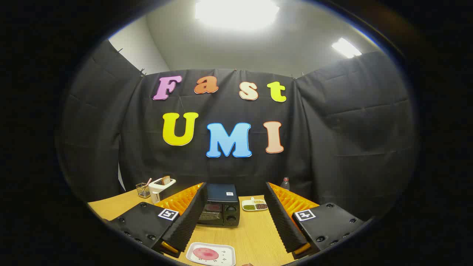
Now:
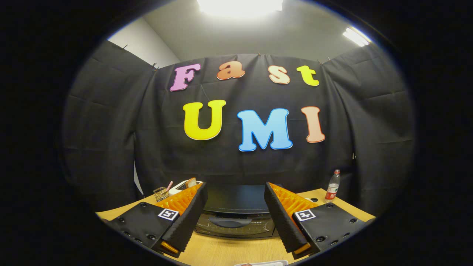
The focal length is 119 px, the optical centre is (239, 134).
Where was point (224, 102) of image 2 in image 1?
[197, 114]
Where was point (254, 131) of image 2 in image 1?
[219, 141]
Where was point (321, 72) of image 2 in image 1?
[292, 88]
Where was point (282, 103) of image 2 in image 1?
[247, 117]
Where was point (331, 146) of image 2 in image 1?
[290, 157]
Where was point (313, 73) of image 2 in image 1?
[282, 89]
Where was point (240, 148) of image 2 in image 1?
[207, 154]
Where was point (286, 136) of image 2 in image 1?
[247, 147]
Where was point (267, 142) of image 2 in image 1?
[230, 150]
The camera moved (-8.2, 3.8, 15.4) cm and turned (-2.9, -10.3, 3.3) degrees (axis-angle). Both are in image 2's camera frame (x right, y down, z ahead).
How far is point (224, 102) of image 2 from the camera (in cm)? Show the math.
In image 1: (197, 114)
Lens distortion: too large to triangulate
Depth ≈ 77.2 cm
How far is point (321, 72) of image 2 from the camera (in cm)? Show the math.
In image 1: (292, 88)
Lens distortion: too large to triangulate
Depth ≈ 75.9 cm
